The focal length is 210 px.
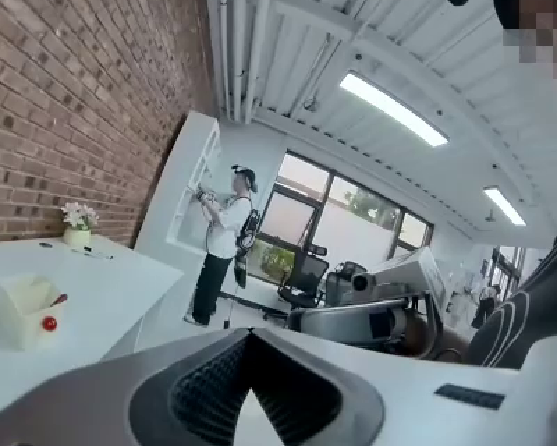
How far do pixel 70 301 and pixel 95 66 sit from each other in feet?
2.980

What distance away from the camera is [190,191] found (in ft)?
5.880

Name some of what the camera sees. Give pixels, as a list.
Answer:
- holder [27,311]

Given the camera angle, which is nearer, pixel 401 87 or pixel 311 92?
pixel 401 87

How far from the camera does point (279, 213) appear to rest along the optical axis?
3.430 m

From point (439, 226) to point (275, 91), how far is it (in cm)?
416.6

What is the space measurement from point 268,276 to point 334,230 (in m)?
1.382

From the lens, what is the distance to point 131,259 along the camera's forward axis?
0.888 meters

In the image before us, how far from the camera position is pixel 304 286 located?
296.5cm

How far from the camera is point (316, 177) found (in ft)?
11.539

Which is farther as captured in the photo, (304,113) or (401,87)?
(304,113)

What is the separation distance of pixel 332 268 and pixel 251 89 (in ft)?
9.748

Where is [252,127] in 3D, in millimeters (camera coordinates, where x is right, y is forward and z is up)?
(-373, 3033, 1467)

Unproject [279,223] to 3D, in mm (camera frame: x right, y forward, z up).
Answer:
(13, 3439, -11)

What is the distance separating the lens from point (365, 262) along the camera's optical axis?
3731 millimetres

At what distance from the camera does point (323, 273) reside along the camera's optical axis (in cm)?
297.7

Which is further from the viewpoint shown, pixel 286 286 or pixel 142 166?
pixel 286 286

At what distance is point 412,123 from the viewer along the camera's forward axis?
1705 millimetres
